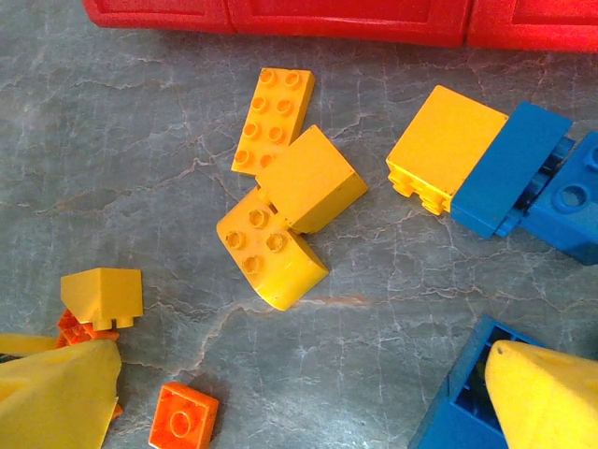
Exchanging the orange brick @ column 185, row 412 with the yellow brick @ column 453, row 128, does the yellow brick @ column 453, row 128 travel toward the image's left or right side?
Options: right | left
-> left
With x growing to the right, is centre_x minus the studded blue brick @ column 518, row 164's x less than zero?
Options: yes | no
-> yes
If I exchange the positions of the orange brick @ column 185, row 412 and the yellow brick @ column 453, row 128, which way does the orange brick @ column 185, row 412 travel in this photo, left or right?
Options: right | left
-> right
